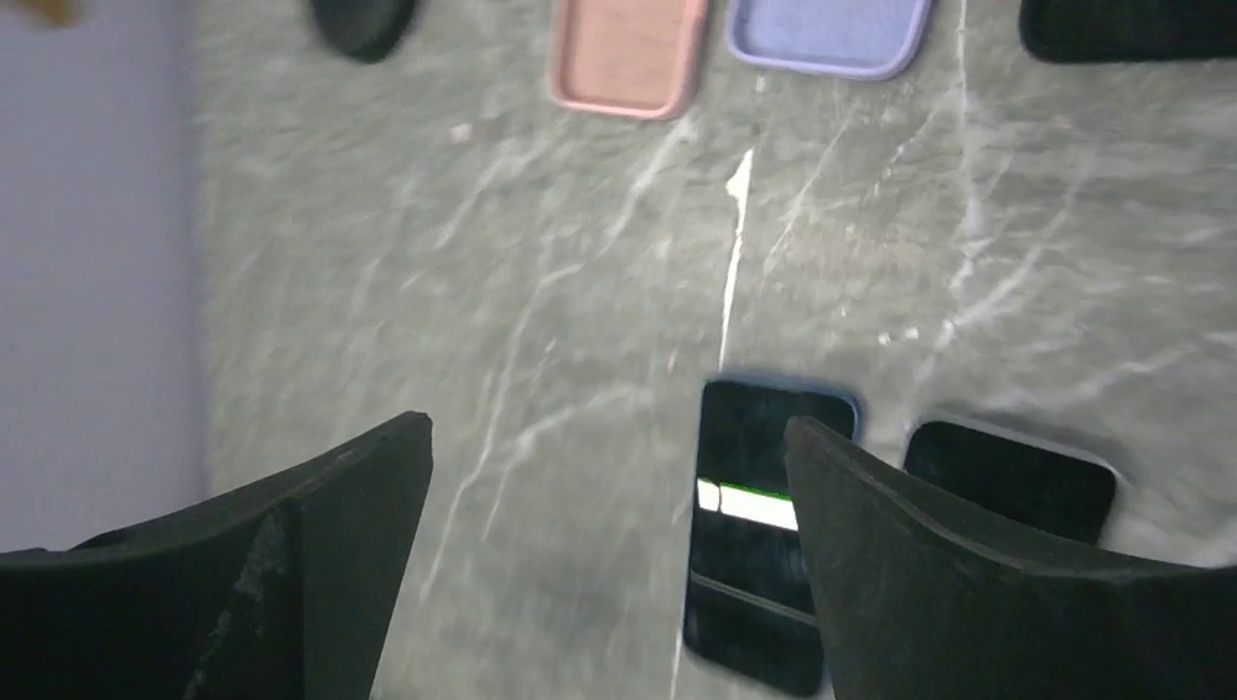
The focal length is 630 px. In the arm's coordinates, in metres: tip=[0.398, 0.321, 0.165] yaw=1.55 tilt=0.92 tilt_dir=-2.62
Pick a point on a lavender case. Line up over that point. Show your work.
Lavender case: at (835, 37)
Spot straight below the gripper: (813, 357)
Offset right in the image ~ 0.007 m
Offset up in the image ~ 0.128 m
Image right, in the arm's axes = (cos(yaw), sin(yaw)) = (cos(1.55), sin(1.55)) = (0.021, 1.000)
Image up, in the arm's axes = (-sin(yaw), cos(yaw)) = (-1.000, 0.021)
Move = offset right * image right + offset up * image up = 0.007 * (0.021, 1.000) + 0.128 * (-1.000, 0.021) = (-0.128, 0.010) m
New position = tip + move = (0.398, 0.321) + (-0.128, 0.010) = (0.270, 0.331) m
Length of the move = sqrt((-0.128)**2 + 0.010**2) = 0.128 m
Lined up before moving (within 0.02 m)? 0.128 >= 0.02, so no
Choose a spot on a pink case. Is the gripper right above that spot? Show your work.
Pink case: at (625, 40)
Spot straight below the gripper: (813, 357)
Offset right in the image ~ -0.092 m
Offset up in the image ~ 0.146 m
Image right, in the arm's axes = (cos(yaw), sin(yaw)) = (cos(1.55), sin(1.55)) = (0.021, 1.000)
Image up, in the arm's axes = (-sin(yaw), cos(yaw)) = (-1.000, 0.021)
Move = offset right * image right + offset up * image up = -0.092 * (0.021, 1.000) + 0.146 * (-1.000, 0.021) = (-0.148, -0.089) m
New position = tip + move = (0.398, 0.321) + (-0.148, -0.089) = (0.250, 0.232) m
Length of the move = sqrt((-0.148)**2 + (-0.089)**2) = 0.173 m
Lined up (within 0.02 m)? 0.173 >= 0.02, so no
